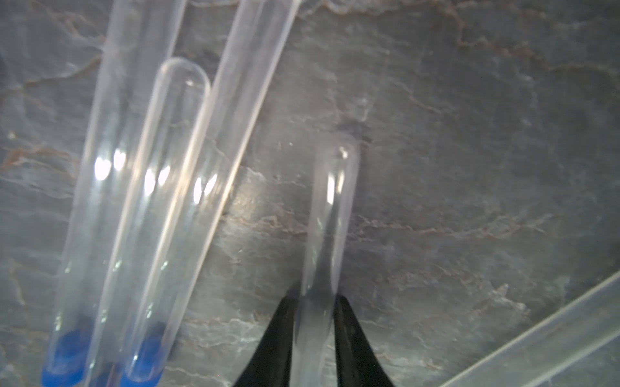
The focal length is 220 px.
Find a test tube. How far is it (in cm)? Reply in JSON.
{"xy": [336, 165], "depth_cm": 7.7}
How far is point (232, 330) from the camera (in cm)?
10.0
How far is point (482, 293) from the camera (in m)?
0.095
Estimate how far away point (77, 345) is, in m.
0.097
